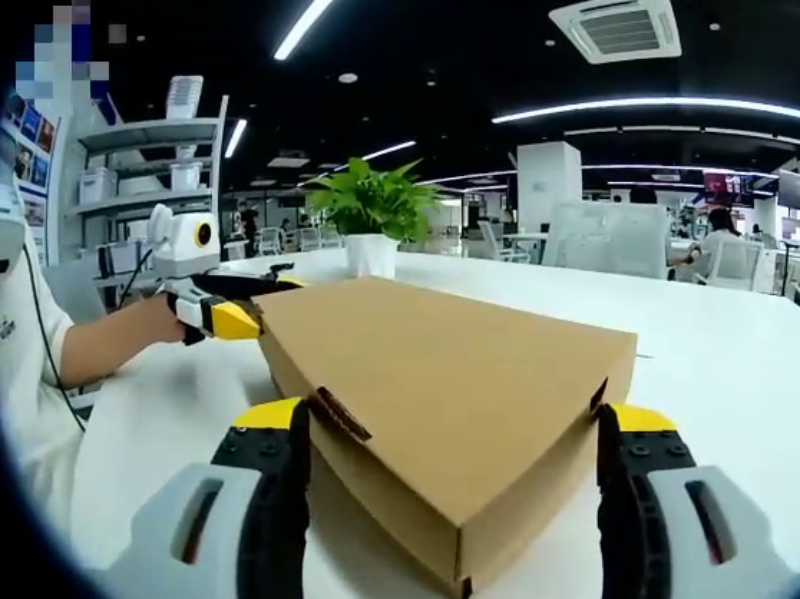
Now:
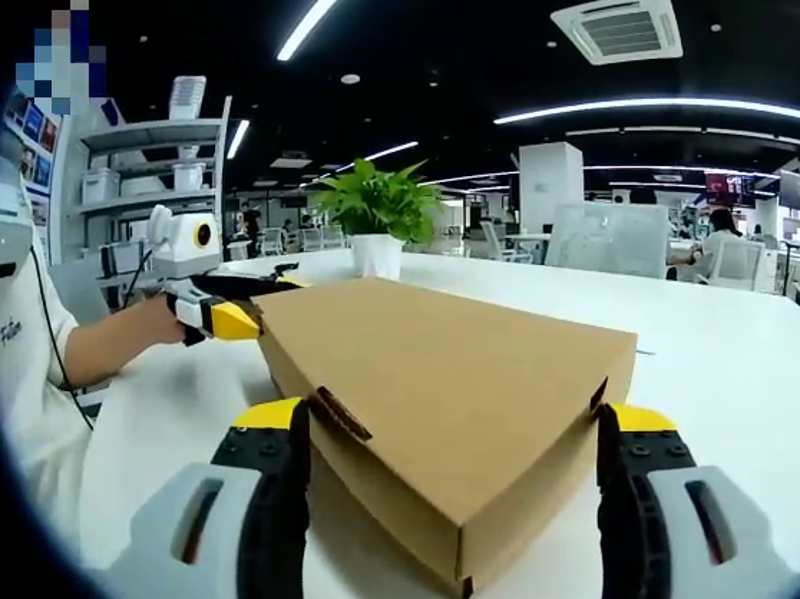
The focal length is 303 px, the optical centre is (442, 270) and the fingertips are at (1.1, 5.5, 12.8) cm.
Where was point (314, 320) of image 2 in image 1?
[313, 319]
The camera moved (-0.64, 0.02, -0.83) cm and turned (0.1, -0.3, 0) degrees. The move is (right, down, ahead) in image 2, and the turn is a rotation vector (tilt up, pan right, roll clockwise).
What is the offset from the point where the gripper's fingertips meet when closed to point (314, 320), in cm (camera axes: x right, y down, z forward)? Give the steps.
Same point in image 1: (313, 319)
Lens distortion: too large to triangulate
Estimated depth ≈ 19.8 cm
Right of the camera ≈ -9.0 cm
Down from the camera ≈ 3.5 cm
Offset = (right, down, depth) - fingertips = (-9.0, 3.5, 19.8) - (1.1, 5.5, 12.8) = (-10.1, -2.0, 7.0) cm
Is that point where the fingertips would close? no
